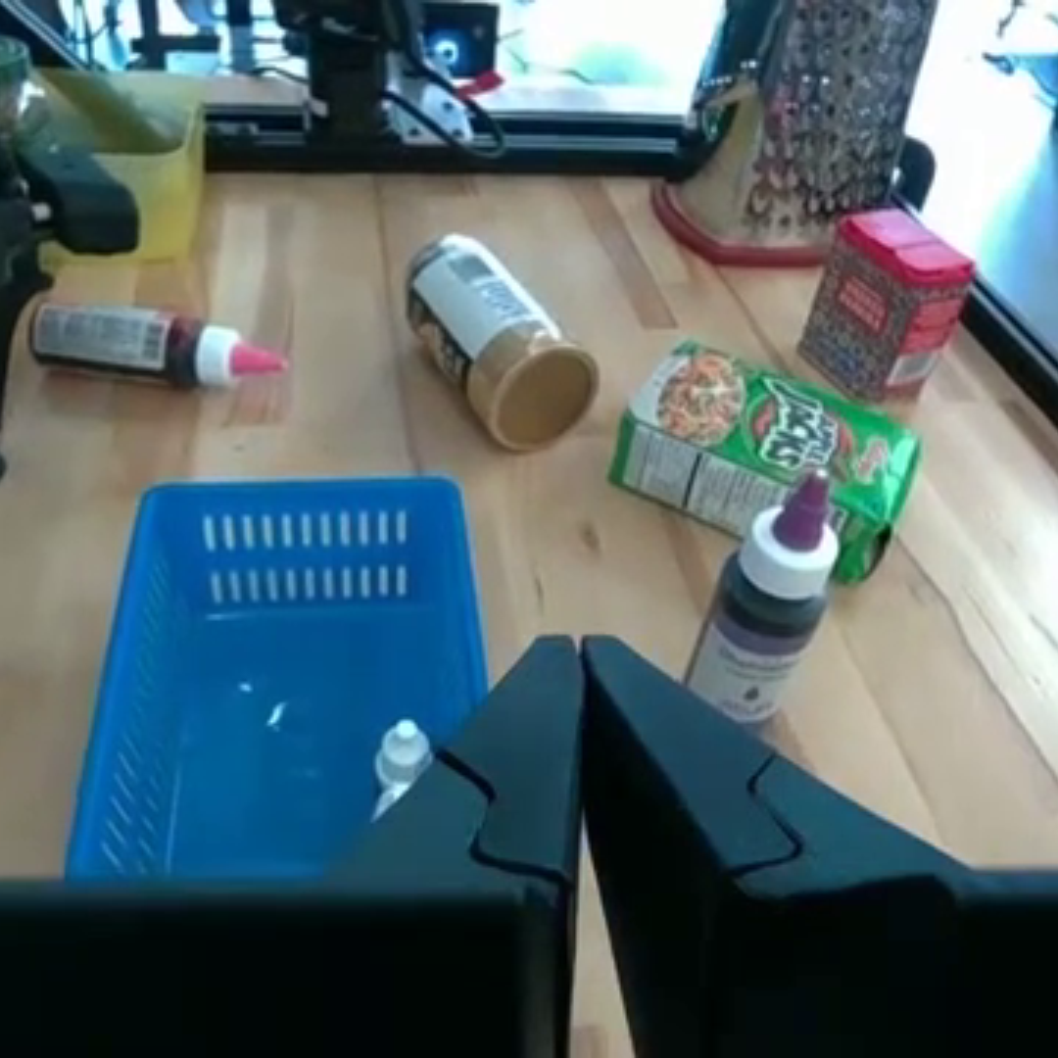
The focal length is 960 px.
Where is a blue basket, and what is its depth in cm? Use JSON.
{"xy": [298, 598], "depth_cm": 37.1}
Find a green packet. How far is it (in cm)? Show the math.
Pixel: (724, 430)
Edges: (633, 399), (901, 513)
Apparent size = √((901 − 633)² + (513 − 399)²) = 291 px
Actual size ≈ 12.2 cm
Distance from the camera = focal length × actual size ÷ apparent size = 960 × 12.2 ÷ 291 = 40.2 cm
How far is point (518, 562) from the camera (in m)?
0.407
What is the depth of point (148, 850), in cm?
28.4
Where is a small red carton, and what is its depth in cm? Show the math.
Pixel: (894, 283)
Edges: (820, 283), (952, 330)
Apparent size = √((952 − 820)² + (330 − 283)²) = 140 px
Actual size ≈ 7.2 cm
Distance from the camera = focal length × actual size ÷ apparent size = 960 × 7.2 ÷ 140 = 49.4 cm
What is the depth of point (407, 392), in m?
0.488
